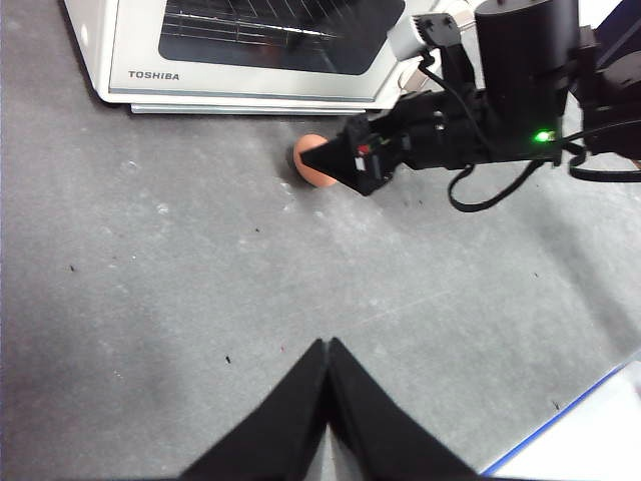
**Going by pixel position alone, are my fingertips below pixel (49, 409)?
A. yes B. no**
B

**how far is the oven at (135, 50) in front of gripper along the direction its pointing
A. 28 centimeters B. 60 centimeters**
A

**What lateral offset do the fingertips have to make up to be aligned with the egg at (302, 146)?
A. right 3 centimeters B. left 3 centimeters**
B

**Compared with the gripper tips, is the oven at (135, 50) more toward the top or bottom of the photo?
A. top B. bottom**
A

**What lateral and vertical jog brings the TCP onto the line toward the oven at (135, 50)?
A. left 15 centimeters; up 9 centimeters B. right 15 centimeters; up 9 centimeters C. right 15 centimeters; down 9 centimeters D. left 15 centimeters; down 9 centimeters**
A

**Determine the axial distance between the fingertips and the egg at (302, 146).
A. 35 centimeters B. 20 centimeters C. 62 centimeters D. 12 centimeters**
A

